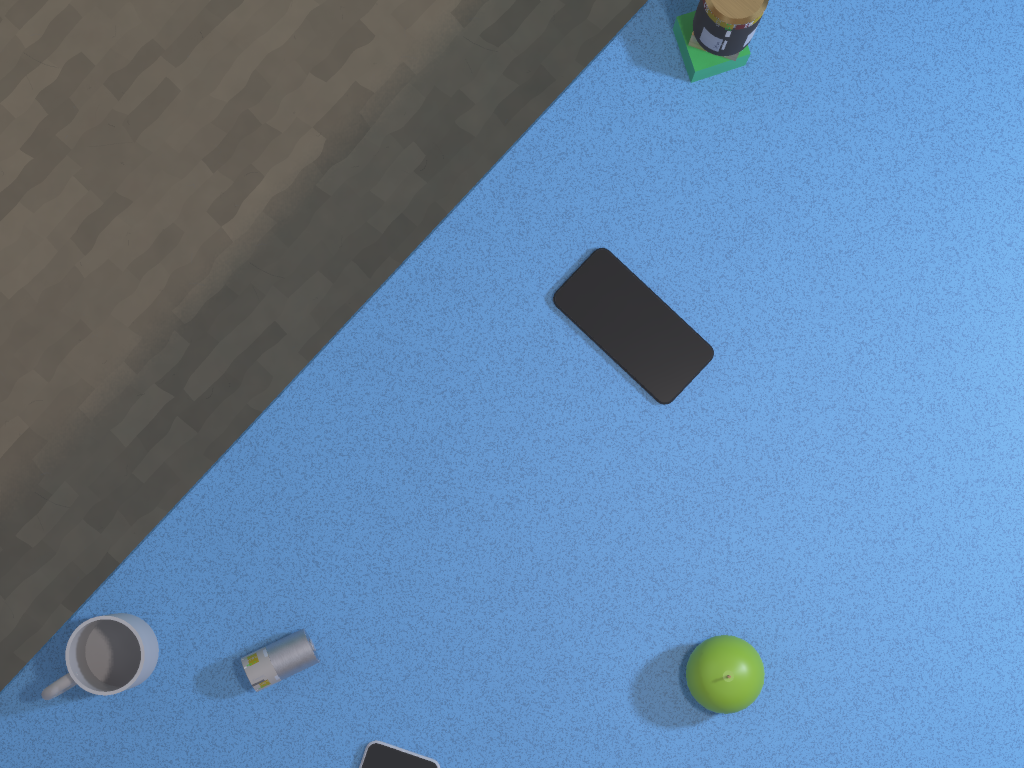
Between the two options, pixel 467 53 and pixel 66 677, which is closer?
pixel 66 677

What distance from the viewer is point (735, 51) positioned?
205.7 centimetres

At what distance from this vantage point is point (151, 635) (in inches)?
83.40

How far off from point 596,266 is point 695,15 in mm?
248

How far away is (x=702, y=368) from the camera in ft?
7.046

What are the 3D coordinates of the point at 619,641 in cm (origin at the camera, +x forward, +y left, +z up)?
(213.9, -9.5, -22.8)

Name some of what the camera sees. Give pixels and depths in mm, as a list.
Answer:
- phone (633,326): 2149 mm
- battery (280,660): 2105 mm

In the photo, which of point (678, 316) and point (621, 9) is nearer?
point (678, 316)

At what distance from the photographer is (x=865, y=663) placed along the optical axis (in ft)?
7.012

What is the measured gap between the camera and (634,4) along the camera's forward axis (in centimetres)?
284.0

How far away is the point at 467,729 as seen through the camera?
213.4 cm

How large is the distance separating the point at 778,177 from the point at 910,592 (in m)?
0.388

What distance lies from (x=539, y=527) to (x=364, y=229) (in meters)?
0.769

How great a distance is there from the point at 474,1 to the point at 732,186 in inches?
30.17

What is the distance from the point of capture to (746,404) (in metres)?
2.153

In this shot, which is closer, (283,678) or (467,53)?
(283,678)

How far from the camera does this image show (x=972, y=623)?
2140 mm

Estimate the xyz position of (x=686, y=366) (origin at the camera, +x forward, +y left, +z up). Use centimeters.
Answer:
(214.7, -15.5, 1.6)
